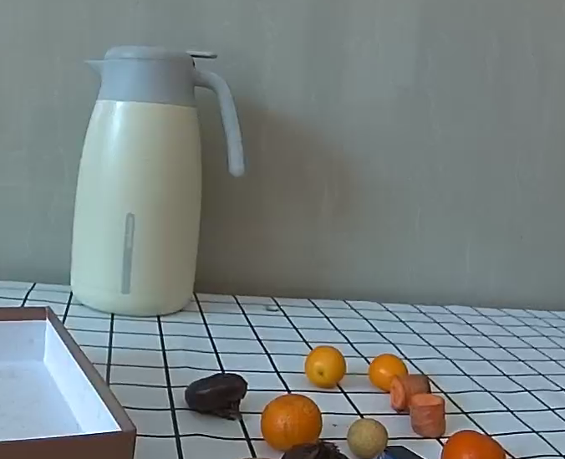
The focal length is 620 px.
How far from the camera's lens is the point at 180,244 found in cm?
63.2

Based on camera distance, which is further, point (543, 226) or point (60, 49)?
point (543, 226)

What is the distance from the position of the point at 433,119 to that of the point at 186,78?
0.350 metres

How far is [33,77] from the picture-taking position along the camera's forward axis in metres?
0.683

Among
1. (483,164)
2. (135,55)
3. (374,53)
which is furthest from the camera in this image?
(483,164)

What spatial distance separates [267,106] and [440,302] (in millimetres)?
350

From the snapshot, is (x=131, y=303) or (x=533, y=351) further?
(x=533, y=351)

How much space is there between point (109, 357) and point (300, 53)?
443mm

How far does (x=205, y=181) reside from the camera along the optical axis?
74.5cm

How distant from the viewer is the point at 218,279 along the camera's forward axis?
2.505 ft

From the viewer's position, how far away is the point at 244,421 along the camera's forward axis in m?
0.420

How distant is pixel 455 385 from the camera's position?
1.780 ft

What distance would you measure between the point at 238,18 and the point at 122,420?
55.6 cm

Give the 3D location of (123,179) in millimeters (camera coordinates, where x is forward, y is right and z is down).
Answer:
(594, -153, -50)

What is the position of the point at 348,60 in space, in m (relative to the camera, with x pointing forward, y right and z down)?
(0.769, 0.087, -0.212)

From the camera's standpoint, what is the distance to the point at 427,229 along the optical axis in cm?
82.3

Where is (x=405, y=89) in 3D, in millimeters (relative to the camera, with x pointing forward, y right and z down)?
(792, 163, -183)

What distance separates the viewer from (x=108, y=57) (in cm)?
60.6

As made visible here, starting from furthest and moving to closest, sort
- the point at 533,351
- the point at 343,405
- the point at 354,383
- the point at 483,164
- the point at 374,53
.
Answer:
the point at 483,164
the point at 374,53
the point at 533,351
the point at 354,383
the point at 343,405

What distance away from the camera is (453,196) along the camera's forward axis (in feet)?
2.712

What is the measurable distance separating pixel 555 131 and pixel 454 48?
20.1 centimetres

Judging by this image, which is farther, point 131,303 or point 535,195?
point 535,195

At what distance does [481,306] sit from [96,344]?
1.834 ft
